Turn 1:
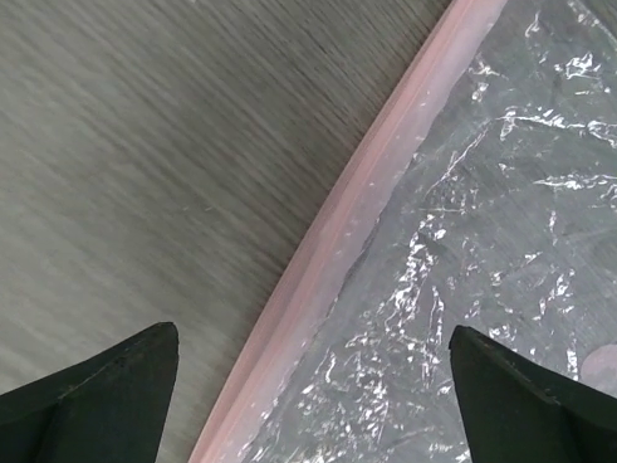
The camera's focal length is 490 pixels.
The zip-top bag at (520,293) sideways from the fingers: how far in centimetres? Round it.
9 to the right
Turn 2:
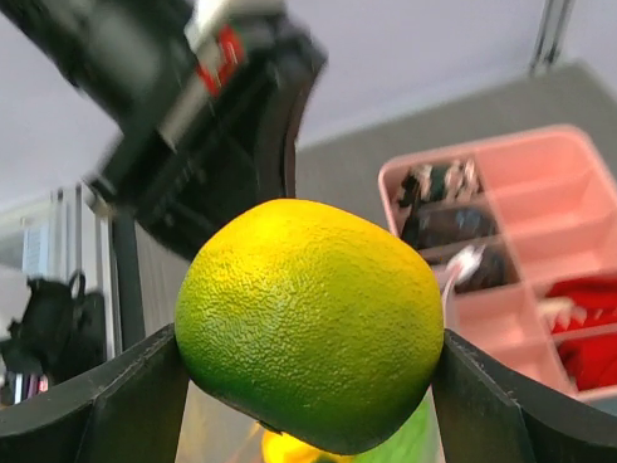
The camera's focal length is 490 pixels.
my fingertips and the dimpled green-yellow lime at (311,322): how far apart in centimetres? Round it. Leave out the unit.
4
